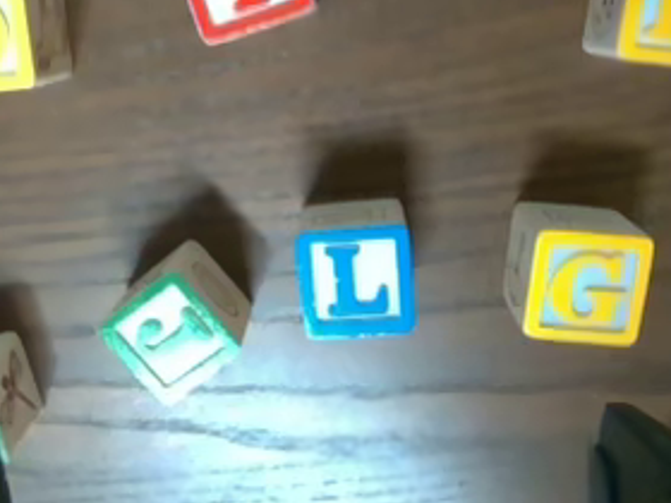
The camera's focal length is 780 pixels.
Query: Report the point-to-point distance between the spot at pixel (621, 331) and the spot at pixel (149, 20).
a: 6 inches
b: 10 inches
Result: a
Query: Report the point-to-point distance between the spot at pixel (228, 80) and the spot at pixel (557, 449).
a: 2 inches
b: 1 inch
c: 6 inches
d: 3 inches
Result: c
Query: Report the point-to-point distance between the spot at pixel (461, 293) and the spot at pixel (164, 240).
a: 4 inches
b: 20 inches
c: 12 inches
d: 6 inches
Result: a
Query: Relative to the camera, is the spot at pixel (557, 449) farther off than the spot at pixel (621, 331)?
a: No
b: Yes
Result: b
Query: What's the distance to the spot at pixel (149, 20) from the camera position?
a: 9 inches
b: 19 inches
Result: a
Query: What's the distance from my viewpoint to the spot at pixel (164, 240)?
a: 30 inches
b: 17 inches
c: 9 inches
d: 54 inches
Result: c
